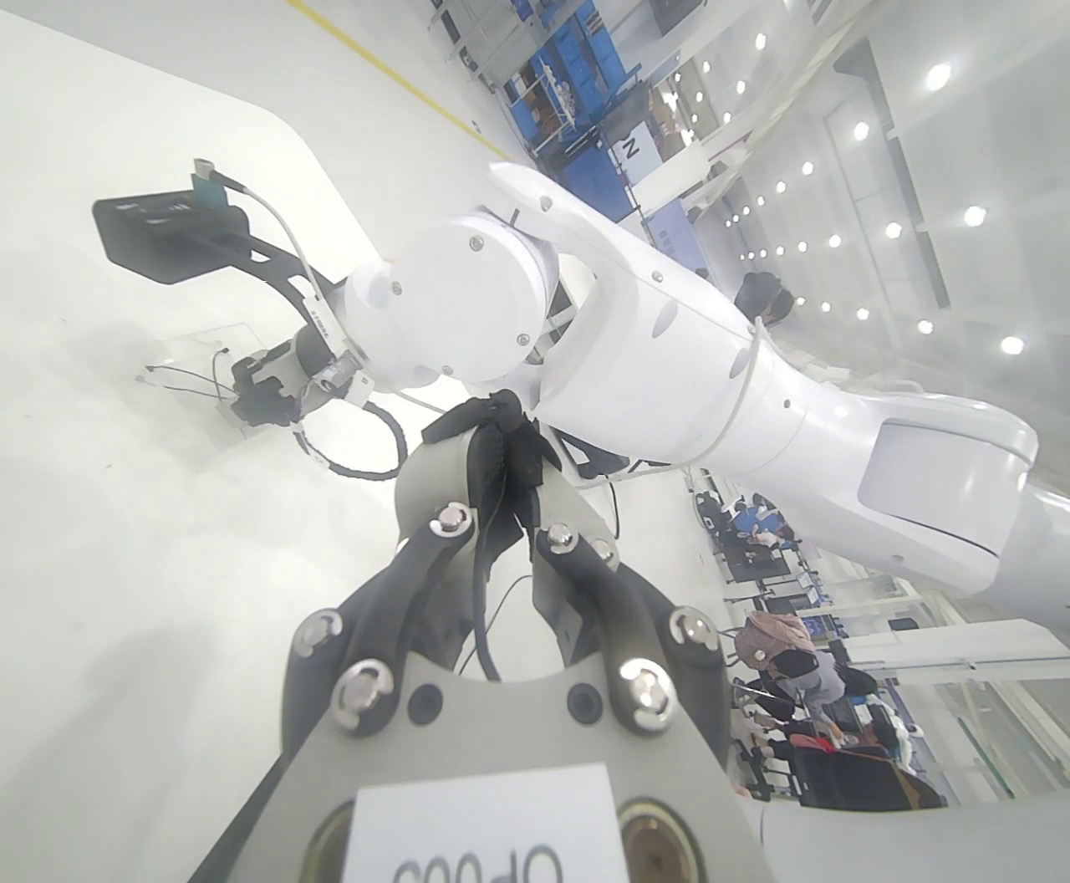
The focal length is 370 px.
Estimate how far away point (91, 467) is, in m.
0.249
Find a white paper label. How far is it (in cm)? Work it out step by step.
Pixel: (537, 826)
Opposite edges: (353, 823), (617, 823)
Apparent size = 617 - 353 = 264 px
Real size ≈ 3.4 cm
Distance from the camera = focal length × real size / apparent size = 370 × 3.4 / 264 = 4.8 cm
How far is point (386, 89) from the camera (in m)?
2.479
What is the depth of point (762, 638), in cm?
338.4
